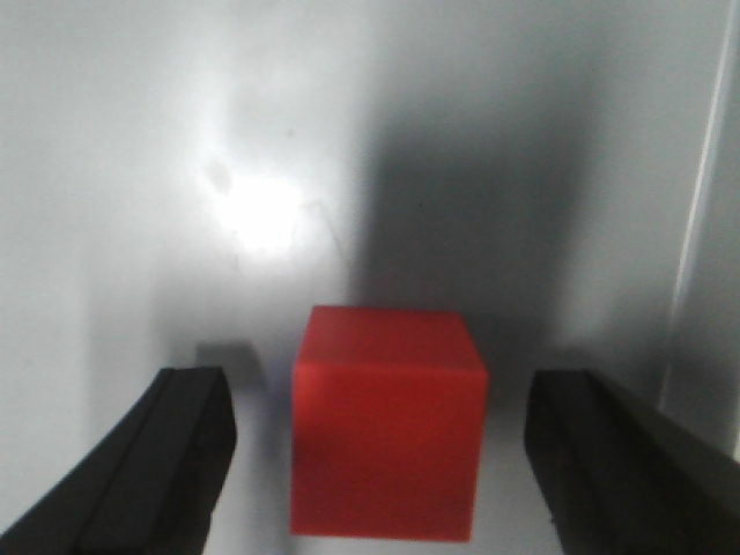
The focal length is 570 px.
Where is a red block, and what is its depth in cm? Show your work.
Position in the image: (389, 382)
Edge pixels: (292, 419), (481, 428)
Apparent size = √((481 - 292)² + (428 - 419)²) = 189 px
Physical size ≈ 3.7 cm
Distance from the camera = focal length · physical size / apparent size = 570 · 3.7 / 189 = 11.2 cm
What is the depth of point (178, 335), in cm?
15.3
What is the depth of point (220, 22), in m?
0.132
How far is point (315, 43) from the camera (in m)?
0.132
